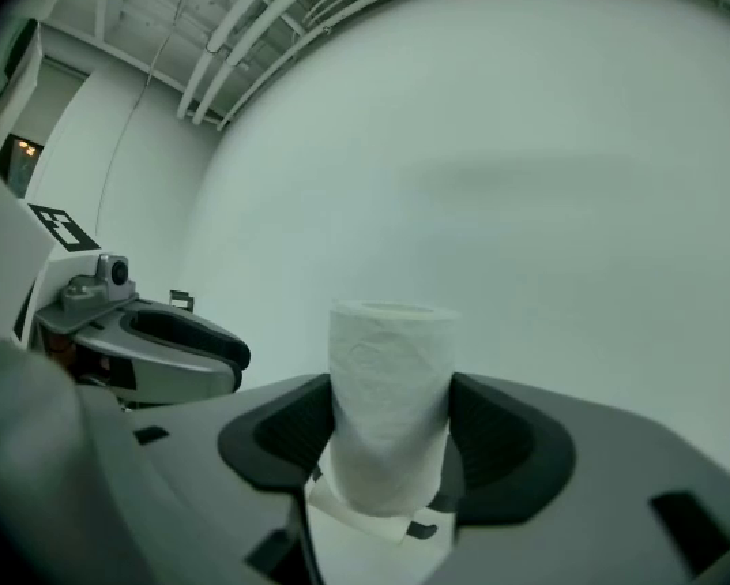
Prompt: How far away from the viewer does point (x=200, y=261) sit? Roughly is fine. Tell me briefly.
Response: In camera coordinates, point (x=200, y=261) has a depth of 0.79 meters.

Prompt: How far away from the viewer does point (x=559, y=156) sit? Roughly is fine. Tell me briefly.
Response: In camera coordinates, point (x=559, y=156) has a depth of 0.14 meters.

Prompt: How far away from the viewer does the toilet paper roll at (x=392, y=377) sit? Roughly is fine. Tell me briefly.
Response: In camera coordinates, the toilet paper roll at (x=392, y=377) has a depth of 0.07 meters.

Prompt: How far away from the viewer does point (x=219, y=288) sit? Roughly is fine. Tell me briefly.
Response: In camera coordinates, point (x=219, y=288) has a depth of 0.59 meters.

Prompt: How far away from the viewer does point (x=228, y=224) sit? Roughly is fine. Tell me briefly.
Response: In camera coordinates, point (x=228, y=224) has a depth of 0.64 meters.

